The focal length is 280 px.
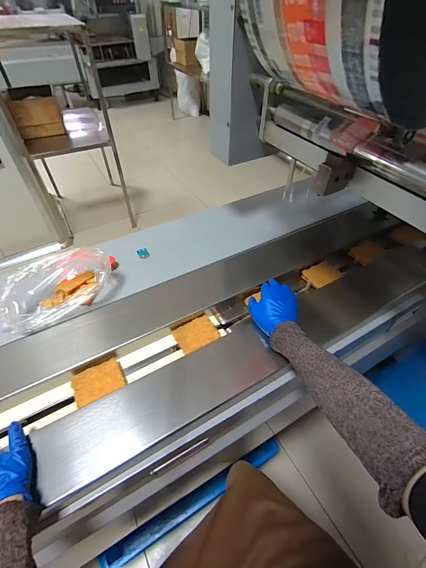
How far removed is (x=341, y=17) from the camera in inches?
10.07

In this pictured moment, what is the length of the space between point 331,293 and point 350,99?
706 millimetres

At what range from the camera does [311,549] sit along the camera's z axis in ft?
1.60

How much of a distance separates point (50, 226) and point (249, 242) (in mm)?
1496

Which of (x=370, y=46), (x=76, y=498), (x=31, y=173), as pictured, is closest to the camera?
(x=370, y=46)

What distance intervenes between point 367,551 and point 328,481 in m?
0.21

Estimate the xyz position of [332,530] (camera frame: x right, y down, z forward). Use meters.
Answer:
(0.426, 0.879, 1.001)

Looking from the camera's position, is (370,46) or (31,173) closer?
(370,46)

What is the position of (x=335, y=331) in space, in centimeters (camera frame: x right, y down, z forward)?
(40.0, 15.6, 91.5)

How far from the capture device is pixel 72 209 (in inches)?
99.52

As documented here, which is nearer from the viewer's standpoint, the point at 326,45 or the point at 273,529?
the point at 326,45

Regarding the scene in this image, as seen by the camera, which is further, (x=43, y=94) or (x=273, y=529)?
(x=43, y=94)

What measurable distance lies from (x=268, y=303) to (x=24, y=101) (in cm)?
192.3

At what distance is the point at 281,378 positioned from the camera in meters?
0.57

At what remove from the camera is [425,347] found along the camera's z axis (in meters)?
1.31

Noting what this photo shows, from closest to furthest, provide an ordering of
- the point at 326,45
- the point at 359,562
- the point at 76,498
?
the point at 326,45 < the point at 76,498 < the point at 359,562

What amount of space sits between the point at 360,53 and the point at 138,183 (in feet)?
7.89

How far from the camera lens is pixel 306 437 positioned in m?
1.10

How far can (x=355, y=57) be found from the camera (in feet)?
0.89

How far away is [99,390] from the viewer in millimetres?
536

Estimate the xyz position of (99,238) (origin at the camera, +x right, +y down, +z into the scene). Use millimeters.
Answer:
(-864, -346, 2129)

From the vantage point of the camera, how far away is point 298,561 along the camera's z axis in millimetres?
477

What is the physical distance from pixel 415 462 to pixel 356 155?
1.417 ft
